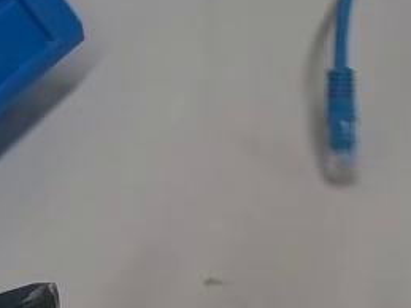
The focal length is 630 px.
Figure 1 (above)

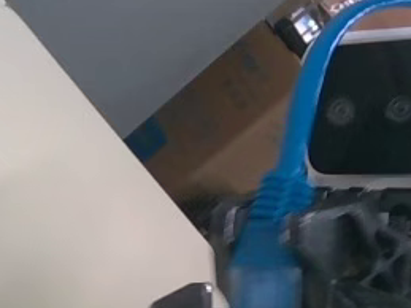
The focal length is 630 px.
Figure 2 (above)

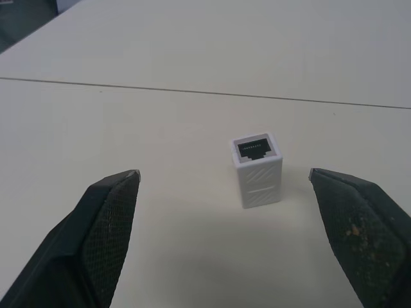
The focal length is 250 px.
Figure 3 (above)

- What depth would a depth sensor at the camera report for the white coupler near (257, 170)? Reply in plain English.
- The depth at the white coupler near (257, 170) is 0.121 metres.
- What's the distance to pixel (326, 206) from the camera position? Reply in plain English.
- In camera coordinates, pixel (326, 206) has a depth of 0.089 metres.
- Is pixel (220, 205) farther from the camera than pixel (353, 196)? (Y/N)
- Y
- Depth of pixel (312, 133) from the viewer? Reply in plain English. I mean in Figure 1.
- The camera sees pixel (312, 133) at a depth of 0.248 metres.
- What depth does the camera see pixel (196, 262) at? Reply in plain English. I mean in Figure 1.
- Pixel (196, 262) appears at a camera distance of 0.206 metres.
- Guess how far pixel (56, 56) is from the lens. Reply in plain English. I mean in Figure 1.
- The estimated depth of pixel (56, 56) from the camera is 0.233 metres.
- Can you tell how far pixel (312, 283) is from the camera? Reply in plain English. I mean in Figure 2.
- The depth of pixel (312, 283) is 0.100 metres.
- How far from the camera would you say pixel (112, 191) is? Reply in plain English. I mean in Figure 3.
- Measured from the camera, pixel (112, 191) is 0.074 metres away.
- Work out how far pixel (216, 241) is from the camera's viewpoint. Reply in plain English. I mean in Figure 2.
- The distance from the camera to pixel (216, 241) is 0.112 metres.
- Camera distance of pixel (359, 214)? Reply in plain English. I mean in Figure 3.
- The picture puts pixel (359, 214) at a depth of 0.070 metres.
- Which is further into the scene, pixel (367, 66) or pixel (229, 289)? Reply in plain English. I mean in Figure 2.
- Of pixel (367, 66) and pixel (229, 289), the more distant from the viewpoint is pixel (367, 66).
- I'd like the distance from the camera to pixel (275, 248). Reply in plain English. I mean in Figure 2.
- From where the picture was taken, pixel (275, 248) is about 0.100 metres away.
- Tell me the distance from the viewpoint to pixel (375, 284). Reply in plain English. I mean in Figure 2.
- Judging by eye, pixel (375, 284) is 0.117 metres from the camera.
